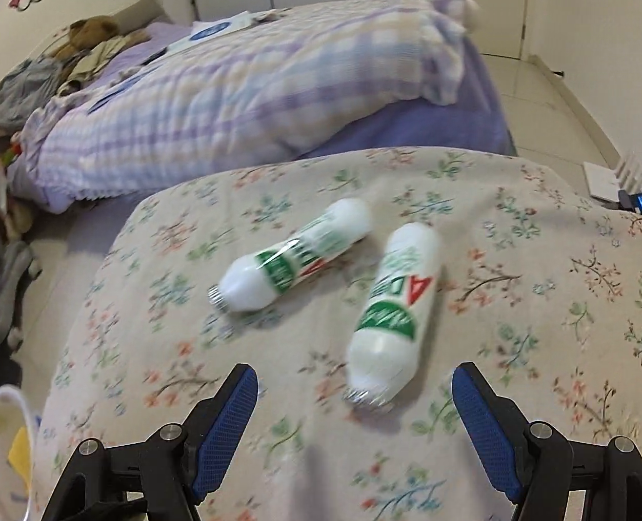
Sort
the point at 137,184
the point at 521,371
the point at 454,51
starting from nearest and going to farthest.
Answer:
the point at 521,371 → the point at 454,51 → the point at 137,184

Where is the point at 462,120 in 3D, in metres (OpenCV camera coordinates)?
(0.143, -0.150, 0.284)

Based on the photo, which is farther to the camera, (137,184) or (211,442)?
(137,184)

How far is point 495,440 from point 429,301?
10.1 cm

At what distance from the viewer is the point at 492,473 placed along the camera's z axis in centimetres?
6.4

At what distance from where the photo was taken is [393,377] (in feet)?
0.458

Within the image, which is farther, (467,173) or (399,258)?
(467,173)

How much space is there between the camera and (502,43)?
1710 mm

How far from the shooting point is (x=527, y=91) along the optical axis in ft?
4.176

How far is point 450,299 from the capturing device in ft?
0.616

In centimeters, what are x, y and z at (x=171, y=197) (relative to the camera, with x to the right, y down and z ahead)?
(-16.5, -7.1, 31.7)

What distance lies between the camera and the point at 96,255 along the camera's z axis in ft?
2.704

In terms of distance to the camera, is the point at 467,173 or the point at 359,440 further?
the point at 467,173

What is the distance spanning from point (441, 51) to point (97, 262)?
3.272 feet

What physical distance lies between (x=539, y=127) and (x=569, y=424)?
1.298 m

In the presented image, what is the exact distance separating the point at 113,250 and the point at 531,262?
40.3 cm

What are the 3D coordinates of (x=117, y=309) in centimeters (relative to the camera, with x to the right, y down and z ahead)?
(-18.3, 3.9, 23.8)

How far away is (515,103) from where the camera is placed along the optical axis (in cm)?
113.9

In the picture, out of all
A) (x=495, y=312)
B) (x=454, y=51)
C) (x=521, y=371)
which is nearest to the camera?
(x=521, y=371)

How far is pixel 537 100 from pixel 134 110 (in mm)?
1692

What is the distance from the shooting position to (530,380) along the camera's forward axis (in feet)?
0.473

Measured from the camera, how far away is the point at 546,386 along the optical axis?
140 millimetres

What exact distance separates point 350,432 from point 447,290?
0.108 metres
